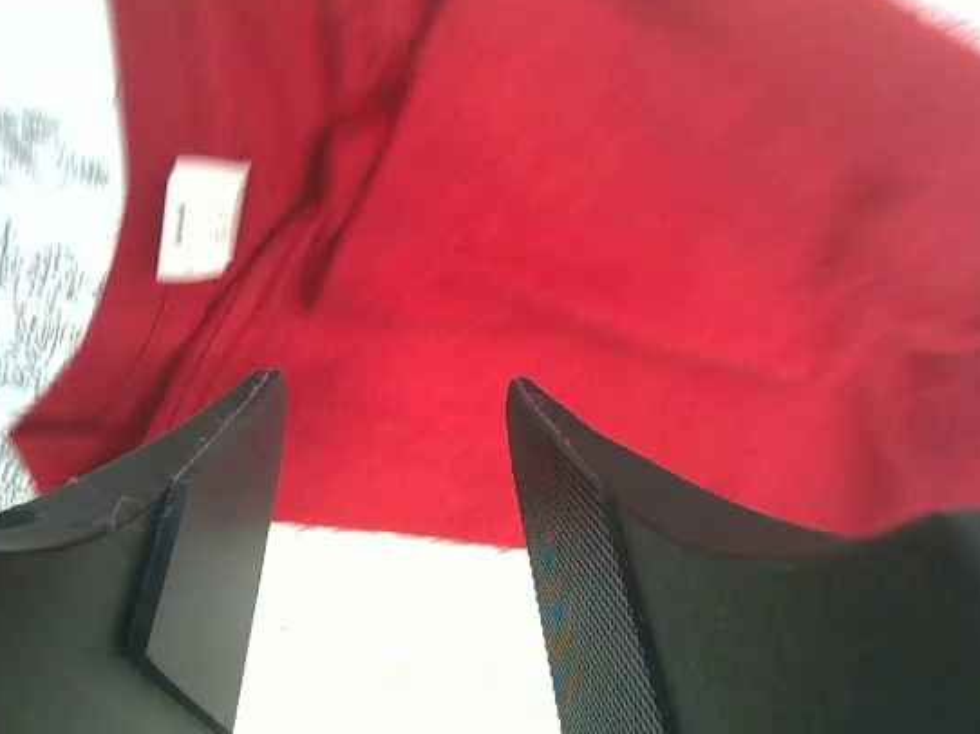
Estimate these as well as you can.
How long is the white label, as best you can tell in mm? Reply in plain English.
That's around 30 mm.
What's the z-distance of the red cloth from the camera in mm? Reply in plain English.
Around 191 mm.
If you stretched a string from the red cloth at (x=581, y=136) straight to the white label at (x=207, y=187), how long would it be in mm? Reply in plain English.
Around 99 mm, point to point.
